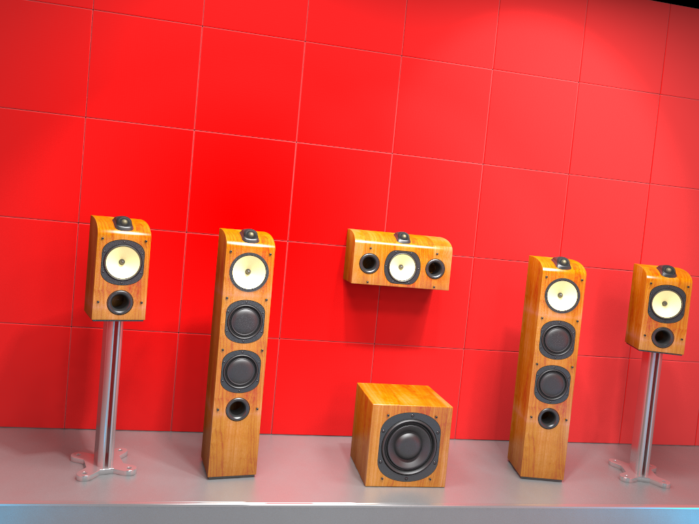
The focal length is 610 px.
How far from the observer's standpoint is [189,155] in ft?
9.68

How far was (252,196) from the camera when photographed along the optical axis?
9.90ft

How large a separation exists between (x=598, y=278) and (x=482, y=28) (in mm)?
1505

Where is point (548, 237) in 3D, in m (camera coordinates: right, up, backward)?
(1.09, 0.14, -3.32)

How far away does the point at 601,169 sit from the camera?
3352mm

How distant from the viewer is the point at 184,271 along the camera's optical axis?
117 inches

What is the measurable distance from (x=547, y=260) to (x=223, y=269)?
1.50 metres

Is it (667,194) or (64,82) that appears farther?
(667,194)

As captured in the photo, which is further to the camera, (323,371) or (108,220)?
(323,371)

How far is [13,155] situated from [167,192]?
2.31 ft

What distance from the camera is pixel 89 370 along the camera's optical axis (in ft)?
9.62

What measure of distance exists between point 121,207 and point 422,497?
1913 mm

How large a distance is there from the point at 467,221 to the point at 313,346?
3.46ft

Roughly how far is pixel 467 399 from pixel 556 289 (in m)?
0.86

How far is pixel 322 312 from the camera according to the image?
3.12m

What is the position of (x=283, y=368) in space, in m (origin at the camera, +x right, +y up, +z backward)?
(-0.34, -0.54, -3.11)

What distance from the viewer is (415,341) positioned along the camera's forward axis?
10.6ft

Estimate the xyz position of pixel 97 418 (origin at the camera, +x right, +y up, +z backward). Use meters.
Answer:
(-1.05, -0.66, -2.54)

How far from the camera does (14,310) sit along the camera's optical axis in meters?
2.85

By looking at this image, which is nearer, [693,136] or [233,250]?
[233,250]

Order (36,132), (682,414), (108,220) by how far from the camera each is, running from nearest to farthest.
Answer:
(108,220) < (36,132) < (682,414)

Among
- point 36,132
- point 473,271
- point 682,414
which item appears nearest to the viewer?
point 36,132

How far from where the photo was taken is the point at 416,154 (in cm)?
316
